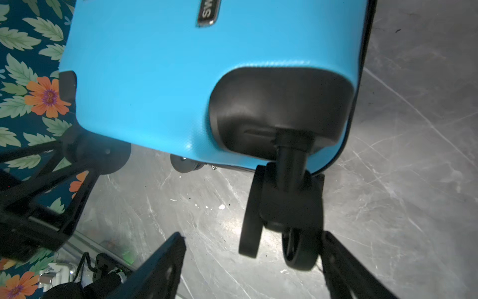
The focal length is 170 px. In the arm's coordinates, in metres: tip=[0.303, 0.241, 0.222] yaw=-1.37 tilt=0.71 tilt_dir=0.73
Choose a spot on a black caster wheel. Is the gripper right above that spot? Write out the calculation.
Black caster wheel: pixel (301, 243)
Spot straight below the gripper: (245, 240)
Gap right in the picture ≈ 0.030 m
Gap up in the picture ≈ 0.003 m
Picture right, in the arm's axes = (cos(yaw), sin(yaw)) = (cos(-1.37), sin(-1.37)) = (0.199, -0.980)
Picture up, in the arm's axes = (-sin(yaw), cos(yaw)) = (0.980, 0.199)
Move = gap right × picture right + gap up × picture up = 0.030 × (0.199, -0.980) + 0.003 × (0.980, 0.199) = (0.009, -0.029) m
Target = tip + move = (0.303, 0.241) + (0.009, -0.029) = (0.312, 0.212) m
Distance to move = √(0.009² + (-0.029)²) = 0.030 m
Lined up (within 0.02 m)? 0.030 ≥ 0.02, so no
